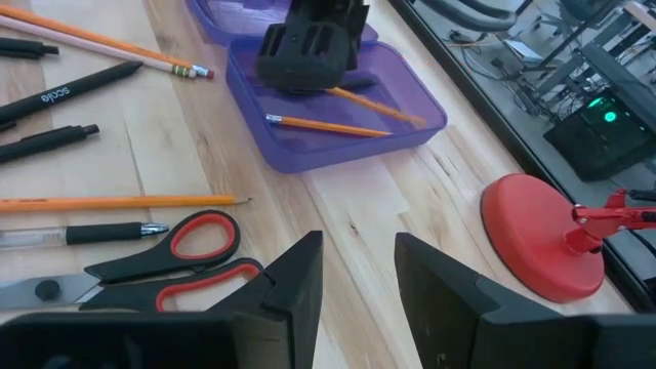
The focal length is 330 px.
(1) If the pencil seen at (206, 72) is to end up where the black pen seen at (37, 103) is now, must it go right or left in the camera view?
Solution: Left.
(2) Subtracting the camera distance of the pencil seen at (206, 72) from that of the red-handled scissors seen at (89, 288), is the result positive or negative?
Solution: Negative.
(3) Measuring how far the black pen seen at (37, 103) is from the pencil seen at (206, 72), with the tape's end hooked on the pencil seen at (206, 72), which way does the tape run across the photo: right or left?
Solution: Left.
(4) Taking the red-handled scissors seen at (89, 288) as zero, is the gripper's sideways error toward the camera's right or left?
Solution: Right.
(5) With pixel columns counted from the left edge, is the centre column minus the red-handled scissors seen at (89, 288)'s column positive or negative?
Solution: Positive.
